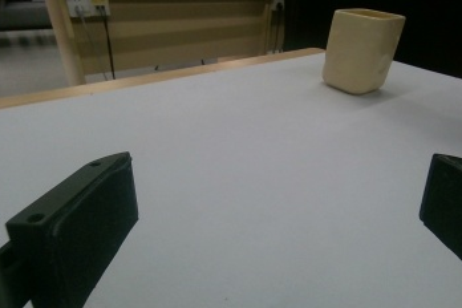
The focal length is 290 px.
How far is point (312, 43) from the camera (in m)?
1.432
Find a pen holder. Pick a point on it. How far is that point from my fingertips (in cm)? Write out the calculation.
Where the fingertips would meet: pixel (274, 164), depth ~ 11.2 cm
Pen holder: pixel (364, 36), depth ~ 39.9 cm
Ahead = object depth - fingertip depth = 39.9 - 11.2 = 28.7 cm
Right of the fingertips ~ 15.2 cm
Down from the fingertips ~ -17.3 cm
Distance = sqrt(ahead**2 + right**2 + down**2) = sqrt(28.7**2 + 15.2**2 + (-17.3)**2) = 36.8 cm
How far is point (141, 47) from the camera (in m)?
1.515
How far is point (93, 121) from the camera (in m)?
0.327
